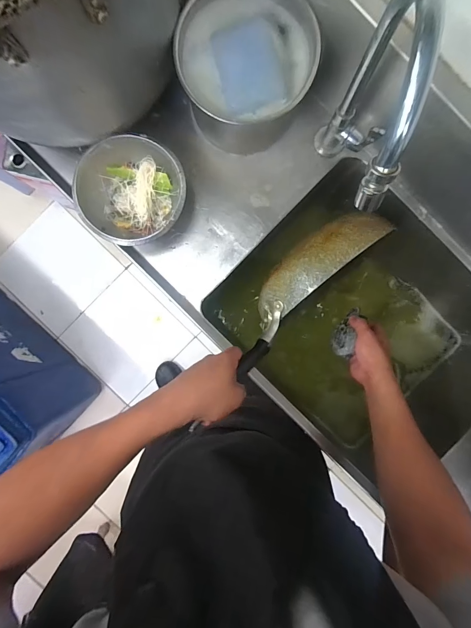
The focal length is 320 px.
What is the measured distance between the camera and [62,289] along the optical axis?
4.285ft

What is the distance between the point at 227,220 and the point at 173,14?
0.25m

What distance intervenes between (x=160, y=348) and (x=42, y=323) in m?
0.47

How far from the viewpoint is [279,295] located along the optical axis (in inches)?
19.40

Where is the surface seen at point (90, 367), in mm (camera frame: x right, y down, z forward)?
(-609, 226, 1331)

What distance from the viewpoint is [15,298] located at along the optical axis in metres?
1.28

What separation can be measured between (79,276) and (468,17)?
131.6 centimetres

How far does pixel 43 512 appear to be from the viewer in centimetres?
28.8

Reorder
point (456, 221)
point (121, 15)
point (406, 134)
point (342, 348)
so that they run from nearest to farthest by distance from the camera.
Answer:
point (406, 134), point (121, 15), point (456, 221), point (342, 348)

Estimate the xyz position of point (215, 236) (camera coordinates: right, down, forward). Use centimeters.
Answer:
(-3.2, -12.3, 50.3)

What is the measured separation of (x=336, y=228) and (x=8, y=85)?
0.42m

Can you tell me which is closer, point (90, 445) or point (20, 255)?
point (90, 445)

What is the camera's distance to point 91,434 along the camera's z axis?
0.32 meters

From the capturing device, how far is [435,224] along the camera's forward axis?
502mm

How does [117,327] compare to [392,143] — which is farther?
[117,327]

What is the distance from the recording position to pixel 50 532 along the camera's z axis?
0.989 ft

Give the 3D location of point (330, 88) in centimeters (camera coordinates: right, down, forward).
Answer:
(14.0, -33.1, 46.6)

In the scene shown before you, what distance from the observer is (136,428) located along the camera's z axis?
0.34 metres

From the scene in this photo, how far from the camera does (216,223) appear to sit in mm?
502

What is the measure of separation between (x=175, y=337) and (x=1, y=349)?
0.61 metres

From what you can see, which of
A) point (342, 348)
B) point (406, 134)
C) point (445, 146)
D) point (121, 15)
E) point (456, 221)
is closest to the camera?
point (406, 134)

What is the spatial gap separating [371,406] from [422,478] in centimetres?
12.5

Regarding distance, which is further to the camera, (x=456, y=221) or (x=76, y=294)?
(x=76, y=294)
